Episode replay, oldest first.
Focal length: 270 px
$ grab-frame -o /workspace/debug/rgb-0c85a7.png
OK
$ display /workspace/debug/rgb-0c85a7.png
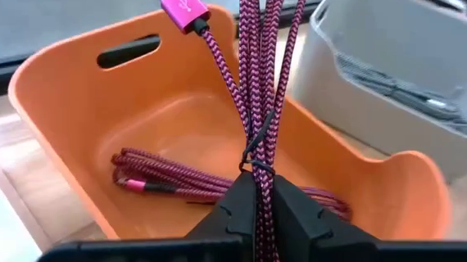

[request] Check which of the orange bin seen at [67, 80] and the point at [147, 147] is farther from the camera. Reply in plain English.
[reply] That's the point at [147, 147].
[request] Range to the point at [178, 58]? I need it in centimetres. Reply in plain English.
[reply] About 20.8 cm.
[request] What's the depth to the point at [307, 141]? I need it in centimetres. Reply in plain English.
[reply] It's roughly 19.4 cm from the lens.
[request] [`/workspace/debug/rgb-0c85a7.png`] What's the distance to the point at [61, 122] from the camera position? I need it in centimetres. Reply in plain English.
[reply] Roughly 15.2 cm.
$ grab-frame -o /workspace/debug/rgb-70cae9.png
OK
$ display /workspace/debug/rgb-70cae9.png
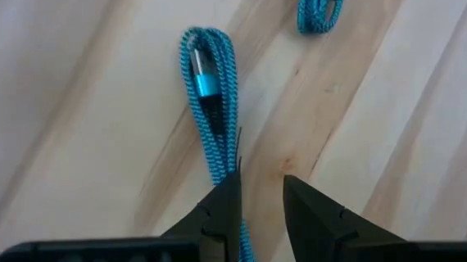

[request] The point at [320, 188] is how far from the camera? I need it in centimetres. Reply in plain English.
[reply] It's roughly 16.3 cm from the lens.
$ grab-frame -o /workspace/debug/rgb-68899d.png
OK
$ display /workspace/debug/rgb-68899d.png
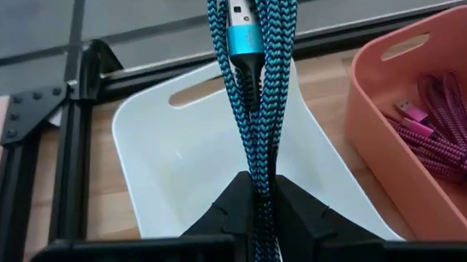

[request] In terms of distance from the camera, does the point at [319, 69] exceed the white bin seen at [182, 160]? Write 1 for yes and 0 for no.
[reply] 1
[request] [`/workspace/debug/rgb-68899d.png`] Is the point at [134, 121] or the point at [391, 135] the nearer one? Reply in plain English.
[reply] the point at [391, 135]
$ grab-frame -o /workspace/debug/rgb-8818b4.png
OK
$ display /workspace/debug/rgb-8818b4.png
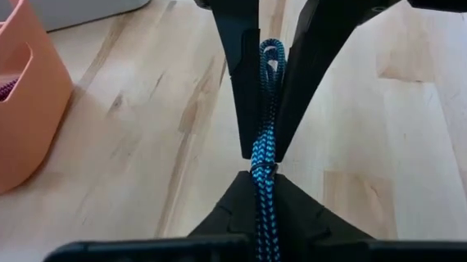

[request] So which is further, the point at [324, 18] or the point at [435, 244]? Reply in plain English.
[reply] It's the point at [324, 18].
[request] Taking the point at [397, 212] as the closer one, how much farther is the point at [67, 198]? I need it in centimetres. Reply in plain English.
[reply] It's 2.5 cm farther away.
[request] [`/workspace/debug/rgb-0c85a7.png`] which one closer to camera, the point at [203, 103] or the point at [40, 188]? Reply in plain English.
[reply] The nearer one is the point at [40, 188].
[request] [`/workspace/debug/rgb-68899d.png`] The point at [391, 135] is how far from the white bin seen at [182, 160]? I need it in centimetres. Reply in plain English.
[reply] Best guess: 16.8 cm.
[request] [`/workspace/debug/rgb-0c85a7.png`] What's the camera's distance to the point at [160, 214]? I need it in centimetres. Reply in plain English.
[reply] It's 17.5 cm away.
